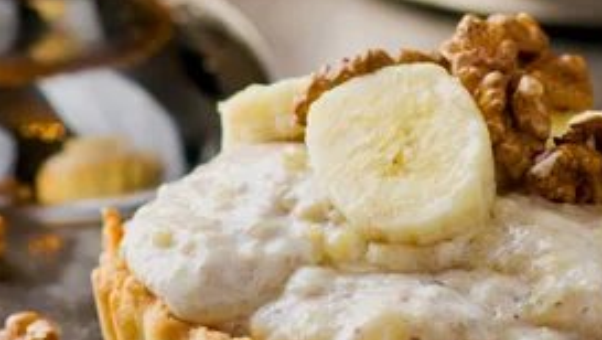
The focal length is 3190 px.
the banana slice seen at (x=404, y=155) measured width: 3.1 centimetres
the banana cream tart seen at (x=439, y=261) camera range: 47.5 centimetres
